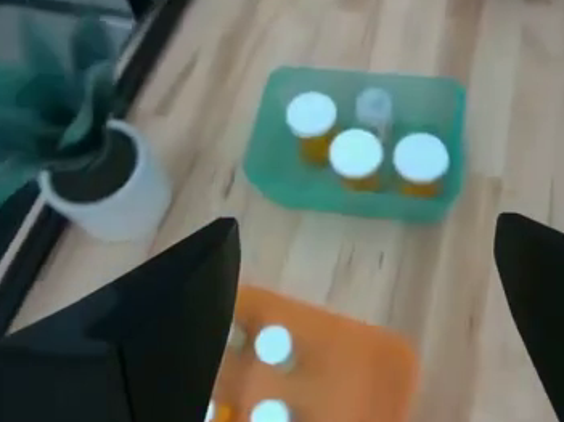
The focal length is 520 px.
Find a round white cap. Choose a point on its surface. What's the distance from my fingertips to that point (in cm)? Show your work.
Where the fingertips would meet: at (364, 239), depth: about 11.0 cm
Round white cap: at (420, 151), depth: about 44.1 cm
Ahead = object depth - fingertip depth = 44.1 - 11.0 = 33.1 cm
Right of the fingertips: about 7.8 cm
Down from the fingertips: about -1.6 cm
Straight-line distance = sqrt(ahead^2 + right^2 + down^2) = sqrt(33.1^2 + 7.8^2 + (-1.6)^2) = 34.0 cm
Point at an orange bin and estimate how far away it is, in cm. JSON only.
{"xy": [346, 390], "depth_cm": 41.6}
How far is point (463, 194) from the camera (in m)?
0.489
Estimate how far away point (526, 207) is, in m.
0.477
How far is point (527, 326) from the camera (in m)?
0.092
